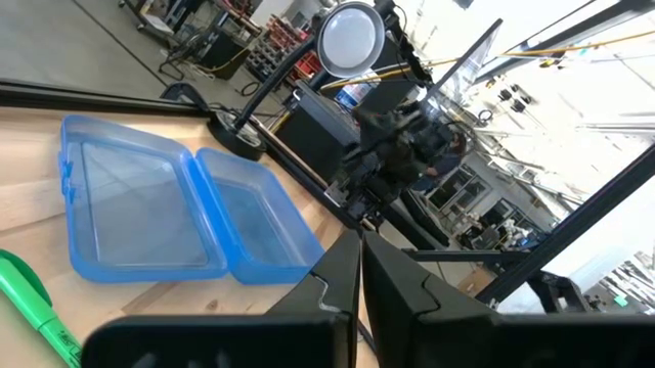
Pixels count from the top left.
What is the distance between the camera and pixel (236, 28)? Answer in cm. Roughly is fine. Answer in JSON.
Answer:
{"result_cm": 324}
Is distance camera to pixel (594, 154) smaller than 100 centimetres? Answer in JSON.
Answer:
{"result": false}
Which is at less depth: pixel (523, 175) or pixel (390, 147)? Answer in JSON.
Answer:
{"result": "pixel (390, 147)"}
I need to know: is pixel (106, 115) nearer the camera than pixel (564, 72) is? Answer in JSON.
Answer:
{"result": true}
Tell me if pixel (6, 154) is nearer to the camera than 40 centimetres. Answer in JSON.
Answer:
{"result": true}
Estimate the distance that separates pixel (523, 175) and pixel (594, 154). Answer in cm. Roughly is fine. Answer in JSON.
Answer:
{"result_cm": 63}
